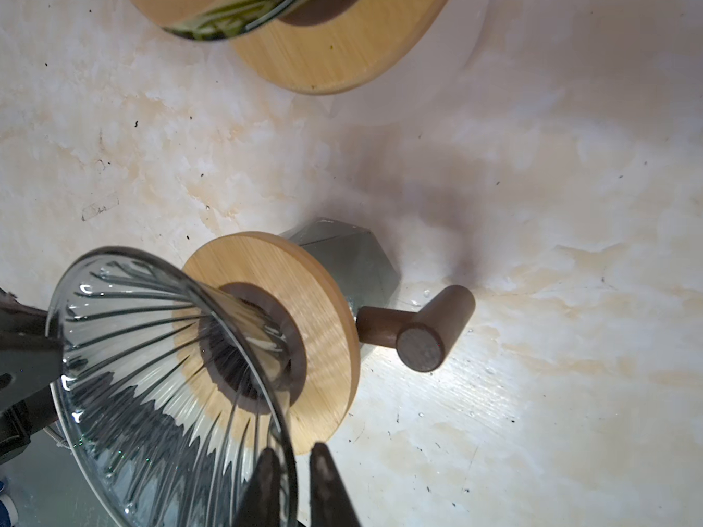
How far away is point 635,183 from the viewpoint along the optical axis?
19.1cm

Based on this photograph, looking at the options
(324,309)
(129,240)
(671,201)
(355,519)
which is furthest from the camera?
(129,240)

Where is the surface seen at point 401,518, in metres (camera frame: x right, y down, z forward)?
(0.035, 0.180, 0.274)

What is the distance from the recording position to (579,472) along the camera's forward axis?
22.6 cm

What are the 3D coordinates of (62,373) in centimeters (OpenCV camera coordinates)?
(-10.9, 3.9, 11.5)

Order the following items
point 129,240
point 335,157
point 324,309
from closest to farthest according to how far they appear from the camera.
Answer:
point 324,309 → point 335,157 → point 129,240

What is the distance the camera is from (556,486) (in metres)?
0.232

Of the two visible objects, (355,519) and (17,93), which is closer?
(355,519)

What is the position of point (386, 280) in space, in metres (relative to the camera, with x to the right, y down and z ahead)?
(0.021, 0.010, 0.238)

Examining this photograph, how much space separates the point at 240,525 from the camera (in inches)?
2.54

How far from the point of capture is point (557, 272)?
20.8 centimetres

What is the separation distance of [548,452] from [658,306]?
0.314 ft

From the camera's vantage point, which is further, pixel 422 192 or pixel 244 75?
pixel 244 75

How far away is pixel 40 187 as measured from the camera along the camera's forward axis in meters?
0.356

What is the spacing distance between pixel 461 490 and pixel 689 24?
0.260 meters

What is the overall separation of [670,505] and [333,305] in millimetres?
214

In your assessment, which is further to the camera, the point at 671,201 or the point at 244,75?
the point at 244,75

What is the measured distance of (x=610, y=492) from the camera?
0.223 meters

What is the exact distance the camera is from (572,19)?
0.185 m

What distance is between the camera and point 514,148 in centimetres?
20.3

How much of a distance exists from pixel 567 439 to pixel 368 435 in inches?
4.81

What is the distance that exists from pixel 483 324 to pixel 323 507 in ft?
0.579

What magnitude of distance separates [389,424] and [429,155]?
17.5 centimetres
